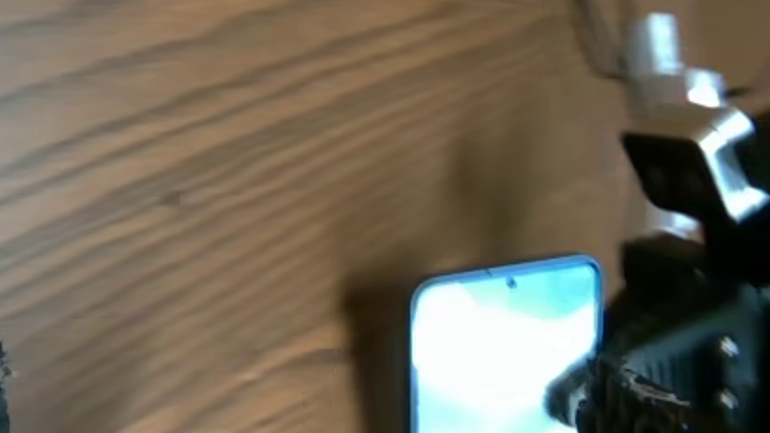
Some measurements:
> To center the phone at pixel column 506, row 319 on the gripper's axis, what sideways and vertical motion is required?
3 inches to the right and 3 inches down
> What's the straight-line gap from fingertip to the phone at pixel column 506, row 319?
6 inches
